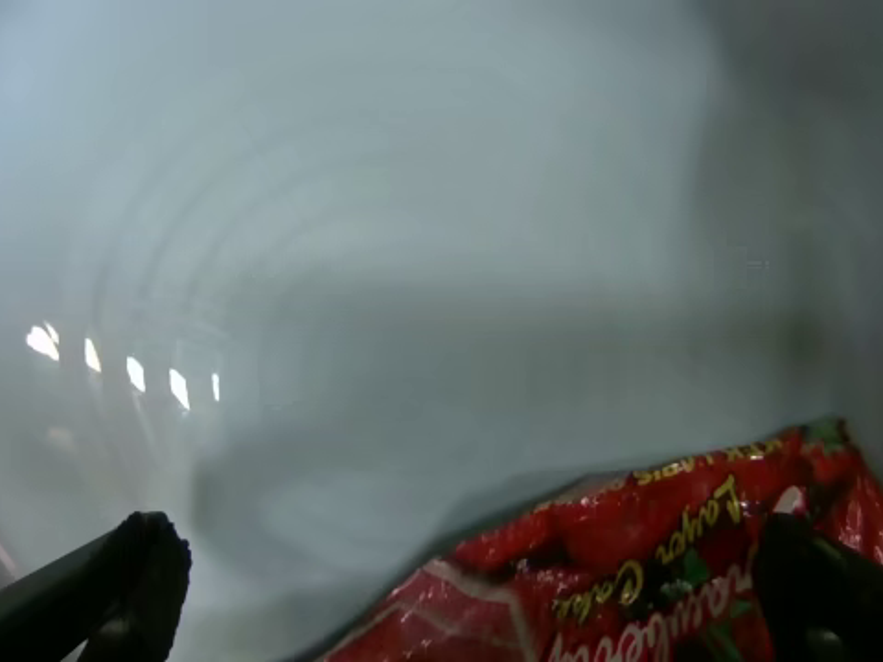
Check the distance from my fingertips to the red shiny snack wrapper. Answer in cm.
It measures 2.5 cm.
